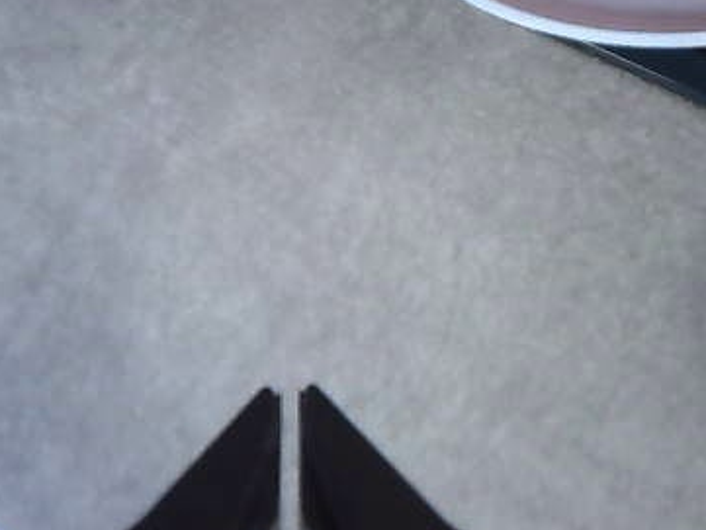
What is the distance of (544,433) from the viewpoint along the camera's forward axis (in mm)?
239

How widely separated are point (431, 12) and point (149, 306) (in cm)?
12.6

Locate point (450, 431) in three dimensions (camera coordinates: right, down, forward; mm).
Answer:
(26, 45, 247)

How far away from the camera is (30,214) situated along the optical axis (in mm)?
298

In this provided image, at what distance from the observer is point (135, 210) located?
28.2 cm

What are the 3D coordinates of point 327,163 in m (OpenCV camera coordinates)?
(-0.007, -0.030, 0.260)

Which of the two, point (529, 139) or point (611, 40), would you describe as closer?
point (611, 40)

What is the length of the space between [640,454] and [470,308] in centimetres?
5.5

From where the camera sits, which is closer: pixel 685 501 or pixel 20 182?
pixel 685 501

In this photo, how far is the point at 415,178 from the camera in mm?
251

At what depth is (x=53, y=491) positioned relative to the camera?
0.292m

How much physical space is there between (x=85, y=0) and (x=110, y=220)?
77 mm

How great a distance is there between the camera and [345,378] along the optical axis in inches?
10.13

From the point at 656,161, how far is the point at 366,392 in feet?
0.327

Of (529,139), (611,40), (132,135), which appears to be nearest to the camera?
(611,40)

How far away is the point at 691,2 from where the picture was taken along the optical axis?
0.217 m

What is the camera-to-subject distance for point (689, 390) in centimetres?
22.8

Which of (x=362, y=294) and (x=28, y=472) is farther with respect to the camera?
(x=28, y=472)

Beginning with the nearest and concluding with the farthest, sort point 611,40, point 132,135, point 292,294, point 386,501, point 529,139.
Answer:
point 386,501 < point 611,40 < point 529,139 < point 292,294 < point 132,135

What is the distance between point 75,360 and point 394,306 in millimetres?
112

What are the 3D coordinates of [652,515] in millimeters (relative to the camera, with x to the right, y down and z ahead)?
(73, 61, 230)

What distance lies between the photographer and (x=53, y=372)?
29.3cm
